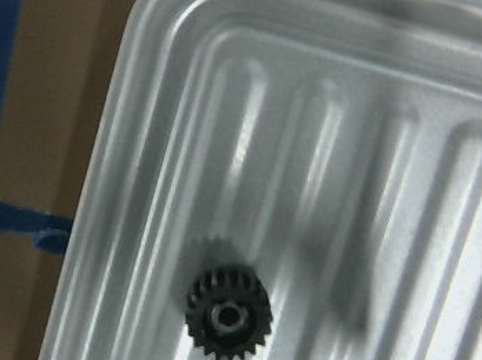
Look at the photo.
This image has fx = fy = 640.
| width across the gear | 2 centimetres |
